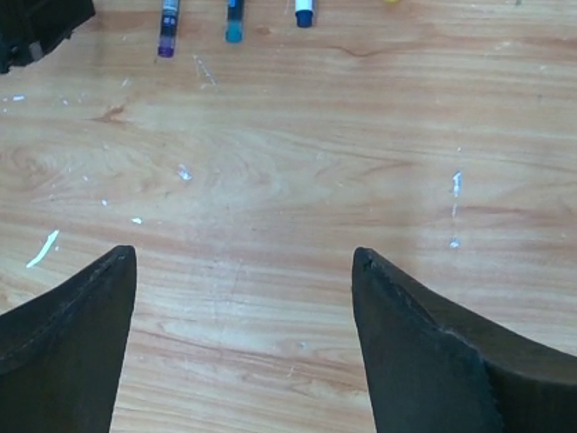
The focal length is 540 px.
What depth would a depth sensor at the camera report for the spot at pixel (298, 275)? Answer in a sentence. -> From the viewpoint of this photo, the spot at pixel (298, 275) is 31.4 cm away.
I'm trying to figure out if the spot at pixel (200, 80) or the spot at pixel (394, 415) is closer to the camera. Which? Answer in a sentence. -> In the depth comparison of the spot at pixel (200, 80) and the spot at pixel (394, 415), the closer one is the spot at pixel (394, 415).
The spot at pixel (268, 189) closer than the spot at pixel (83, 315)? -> no
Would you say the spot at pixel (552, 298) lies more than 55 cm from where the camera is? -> no
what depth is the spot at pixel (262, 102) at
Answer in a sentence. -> Along the camera's viewing axis, the spot at pixel (262, 102) is 31.9 cm out.
